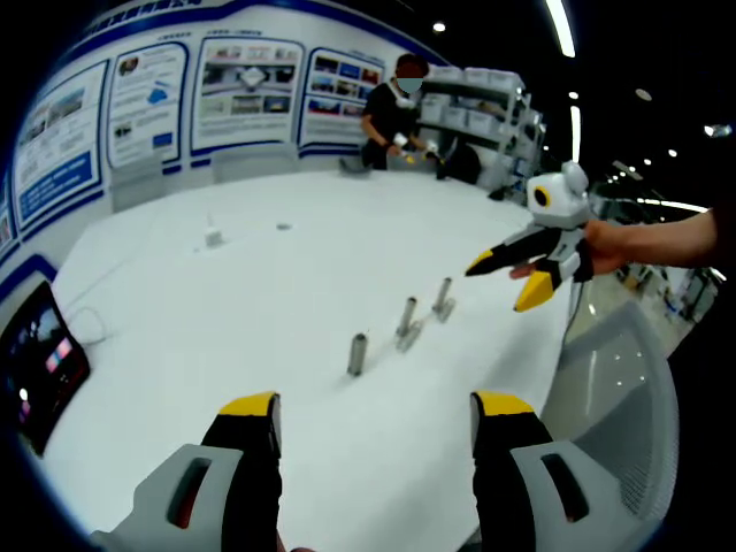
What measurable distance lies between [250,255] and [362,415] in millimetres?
345

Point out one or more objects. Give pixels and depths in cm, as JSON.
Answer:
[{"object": "table", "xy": [380, 213], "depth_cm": 70.0}]

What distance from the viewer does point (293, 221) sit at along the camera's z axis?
1.855 ft

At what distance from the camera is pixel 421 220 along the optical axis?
712 mm

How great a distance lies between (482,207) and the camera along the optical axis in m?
1.06

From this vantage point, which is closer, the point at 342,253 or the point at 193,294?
the point at 193,294

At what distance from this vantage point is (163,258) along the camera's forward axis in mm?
360

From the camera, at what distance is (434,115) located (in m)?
2.26

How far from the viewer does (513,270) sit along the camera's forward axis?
29.8 cm

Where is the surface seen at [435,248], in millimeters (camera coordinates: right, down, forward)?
(148, -76, 553)

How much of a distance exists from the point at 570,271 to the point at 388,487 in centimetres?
26.6

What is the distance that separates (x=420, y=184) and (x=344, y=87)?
1.67m

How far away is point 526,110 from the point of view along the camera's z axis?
1.85 meters

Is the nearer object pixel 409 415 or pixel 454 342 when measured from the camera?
pixel 409 415

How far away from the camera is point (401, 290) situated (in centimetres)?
39.7

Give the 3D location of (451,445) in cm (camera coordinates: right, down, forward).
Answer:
(7.9, 16.2, 19.3)

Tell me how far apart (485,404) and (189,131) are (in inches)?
87.73

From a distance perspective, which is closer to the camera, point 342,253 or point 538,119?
point 342,253
